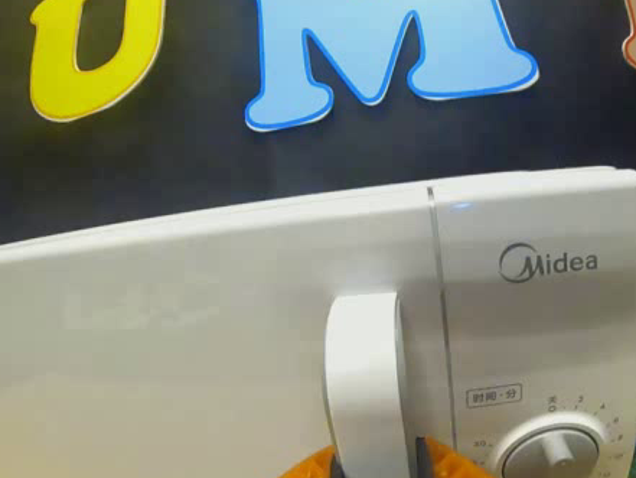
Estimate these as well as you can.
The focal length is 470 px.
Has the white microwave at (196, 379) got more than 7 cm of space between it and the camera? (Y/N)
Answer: Y
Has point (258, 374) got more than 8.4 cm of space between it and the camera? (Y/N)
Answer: Y
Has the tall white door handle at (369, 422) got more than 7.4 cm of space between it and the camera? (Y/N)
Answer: Y
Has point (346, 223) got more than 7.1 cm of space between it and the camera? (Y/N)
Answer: Y
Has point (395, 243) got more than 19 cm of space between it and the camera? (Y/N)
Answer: N
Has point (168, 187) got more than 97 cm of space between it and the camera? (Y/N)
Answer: N
